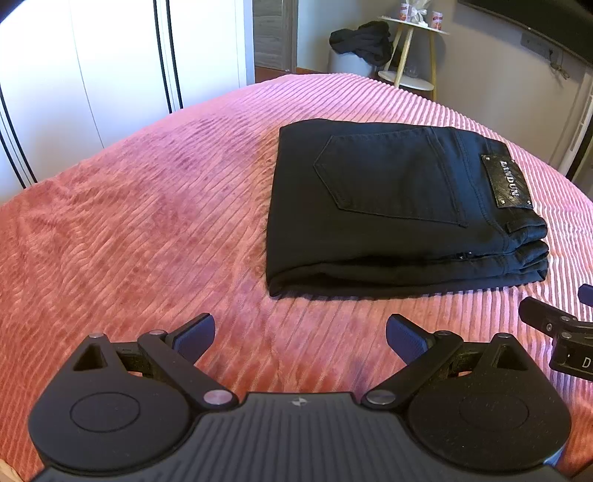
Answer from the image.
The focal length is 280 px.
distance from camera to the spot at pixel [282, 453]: 0.043m
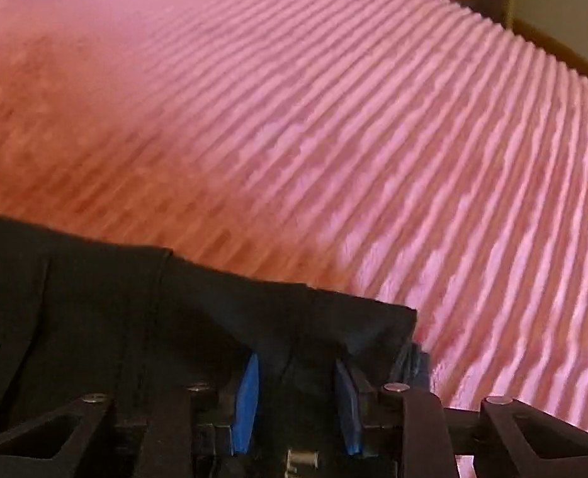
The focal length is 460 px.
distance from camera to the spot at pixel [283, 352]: 0.138m
